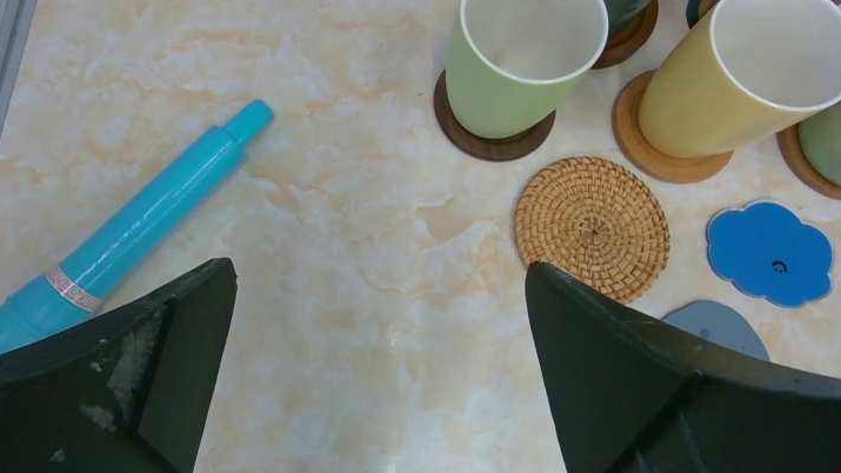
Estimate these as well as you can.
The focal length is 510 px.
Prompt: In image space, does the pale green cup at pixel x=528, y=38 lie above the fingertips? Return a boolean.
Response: True

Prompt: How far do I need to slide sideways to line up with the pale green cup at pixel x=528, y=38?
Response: Right 10.0 centimeters

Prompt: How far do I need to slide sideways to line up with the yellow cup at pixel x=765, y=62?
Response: Right 24.1 centimeters

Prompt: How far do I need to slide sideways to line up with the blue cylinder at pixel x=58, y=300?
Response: Left 18.9 centimeters

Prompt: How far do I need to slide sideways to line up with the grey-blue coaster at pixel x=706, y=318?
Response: Right 22.3 centimeters

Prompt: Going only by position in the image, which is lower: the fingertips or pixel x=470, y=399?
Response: Pixel x=470, y=399

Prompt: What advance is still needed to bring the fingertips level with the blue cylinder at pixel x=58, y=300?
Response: 7.0 centimeters

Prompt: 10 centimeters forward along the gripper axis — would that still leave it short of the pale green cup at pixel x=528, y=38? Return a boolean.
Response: True

